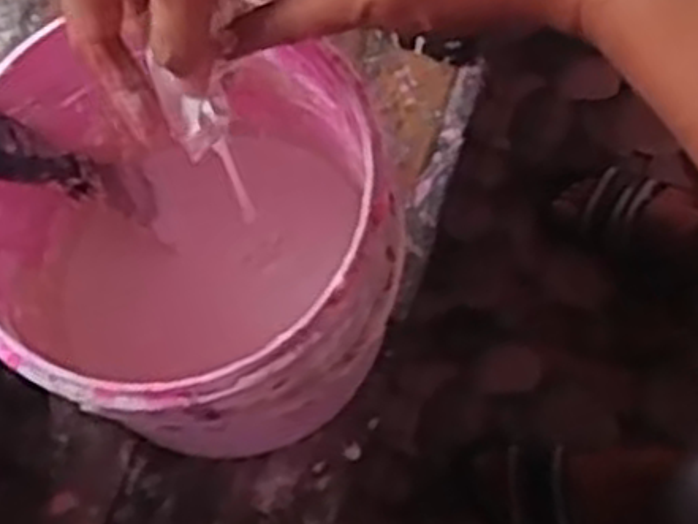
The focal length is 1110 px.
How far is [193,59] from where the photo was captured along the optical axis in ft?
1.373

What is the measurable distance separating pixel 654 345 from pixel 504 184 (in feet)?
0.892

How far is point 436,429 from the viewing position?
4.433ft

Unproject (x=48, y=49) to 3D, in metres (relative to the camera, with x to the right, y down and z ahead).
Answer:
(-0.132, -0.094, 0.488)

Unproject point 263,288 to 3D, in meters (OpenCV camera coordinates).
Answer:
(-0.046, 0.014, 0.621)

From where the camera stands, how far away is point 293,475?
2.023 ft

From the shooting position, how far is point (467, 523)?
1329mm

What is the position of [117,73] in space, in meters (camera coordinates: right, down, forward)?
(-0.090, -0.074, 0.434)

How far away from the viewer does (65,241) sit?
1.970 ft

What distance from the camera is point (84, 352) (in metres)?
0.584

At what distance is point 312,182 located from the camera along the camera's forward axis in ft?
1.963

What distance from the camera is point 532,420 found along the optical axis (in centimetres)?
128.2

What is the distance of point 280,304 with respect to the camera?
0.617 metres
